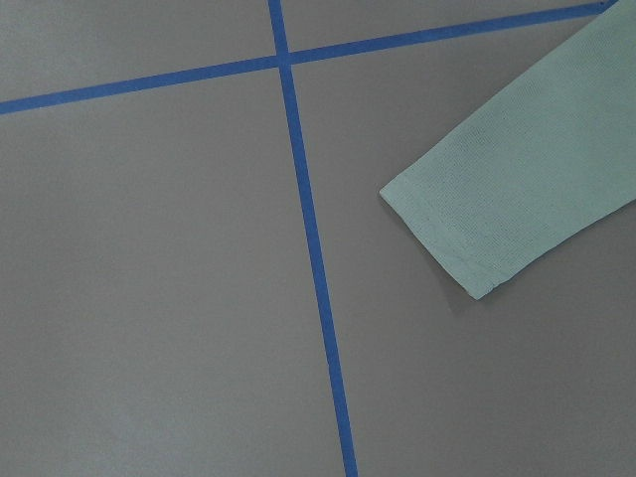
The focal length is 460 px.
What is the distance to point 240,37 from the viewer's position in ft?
1.245

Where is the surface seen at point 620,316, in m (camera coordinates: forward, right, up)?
(0.376, 0.247, -0.062)

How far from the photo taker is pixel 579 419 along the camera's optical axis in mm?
377

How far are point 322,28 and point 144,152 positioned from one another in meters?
0.178

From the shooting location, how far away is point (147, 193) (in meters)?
0.381

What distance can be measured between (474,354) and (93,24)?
41.5cm

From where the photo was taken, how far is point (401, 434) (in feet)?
1.245

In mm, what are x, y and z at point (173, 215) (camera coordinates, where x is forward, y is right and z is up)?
(381, -119, 21)

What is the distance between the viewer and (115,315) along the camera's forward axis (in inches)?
15.05

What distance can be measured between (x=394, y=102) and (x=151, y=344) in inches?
11.08

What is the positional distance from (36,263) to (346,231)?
0.848 ft

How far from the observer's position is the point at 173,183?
1.249 ft

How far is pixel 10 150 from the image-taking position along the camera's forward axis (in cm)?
38.3

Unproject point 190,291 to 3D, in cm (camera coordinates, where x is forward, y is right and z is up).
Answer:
(38.1, -10.6, -4.2)

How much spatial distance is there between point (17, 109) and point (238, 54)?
190mm

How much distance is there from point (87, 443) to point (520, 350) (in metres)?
0.366

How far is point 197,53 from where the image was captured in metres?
0.380

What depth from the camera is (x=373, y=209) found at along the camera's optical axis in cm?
37.9
